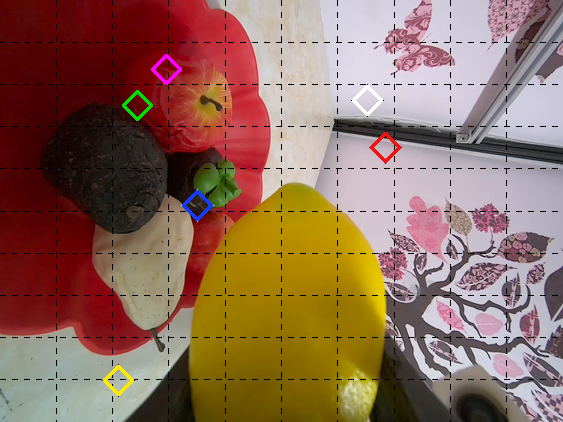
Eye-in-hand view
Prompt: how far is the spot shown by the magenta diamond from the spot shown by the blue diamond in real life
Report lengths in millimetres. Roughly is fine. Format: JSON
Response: {"answer_mm": 101}

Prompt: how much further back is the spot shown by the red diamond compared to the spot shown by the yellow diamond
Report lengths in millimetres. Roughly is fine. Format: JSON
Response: {"answer_mm": 538}

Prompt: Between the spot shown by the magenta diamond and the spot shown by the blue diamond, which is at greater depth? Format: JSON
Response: {"answer": "spot shown by the blue diamond"}

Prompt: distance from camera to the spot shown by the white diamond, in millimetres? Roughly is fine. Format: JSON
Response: {"answer_mm": 733}

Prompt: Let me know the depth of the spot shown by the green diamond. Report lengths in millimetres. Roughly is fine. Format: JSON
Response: {"answer_mm": 150}

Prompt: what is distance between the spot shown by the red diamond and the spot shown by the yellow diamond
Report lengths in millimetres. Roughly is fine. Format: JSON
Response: {"answer_mm": 820}

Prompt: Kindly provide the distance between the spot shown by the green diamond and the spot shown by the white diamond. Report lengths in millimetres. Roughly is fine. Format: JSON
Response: {"answer_mm": 738}

